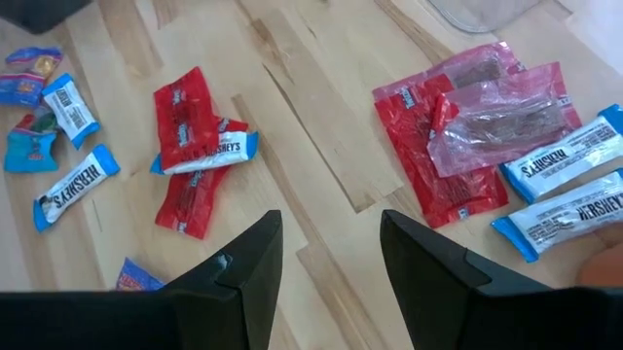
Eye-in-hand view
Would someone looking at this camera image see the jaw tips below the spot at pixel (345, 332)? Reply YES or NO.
NO
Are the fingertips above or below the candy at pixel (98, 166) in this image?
below
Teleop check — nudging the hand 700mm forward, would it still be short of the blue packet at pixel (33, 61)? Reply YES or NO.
NO
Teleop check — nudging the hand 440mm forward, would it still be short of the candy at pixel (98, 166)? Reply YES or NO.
NO
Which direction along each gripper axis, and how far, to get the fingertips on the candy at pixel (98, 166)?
213mm left, then 44mm down, then 187mm forward
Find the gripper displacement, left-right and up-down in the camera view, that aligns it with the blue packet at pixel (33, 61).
336mm left, then 49mm up
